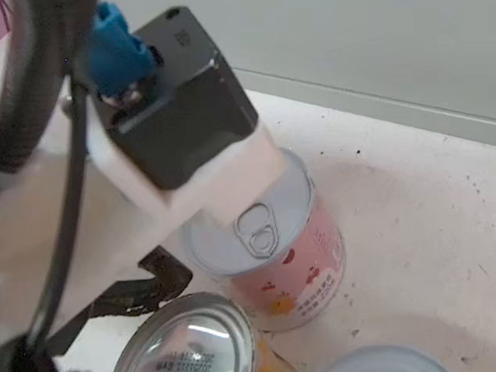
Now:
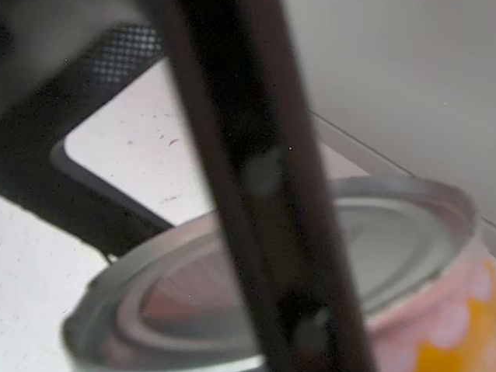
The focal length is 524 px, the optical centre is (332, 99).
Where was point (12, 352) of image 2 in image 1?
hidden
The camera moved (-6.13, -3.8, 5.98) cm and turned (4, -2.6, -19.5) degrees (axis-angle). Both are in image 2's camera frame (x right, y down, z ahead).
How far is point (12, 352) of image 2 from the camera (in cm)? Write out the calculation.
Same point in image 1: hidden, so can't triangulate
Estimated depth ≈ 28.8 cm
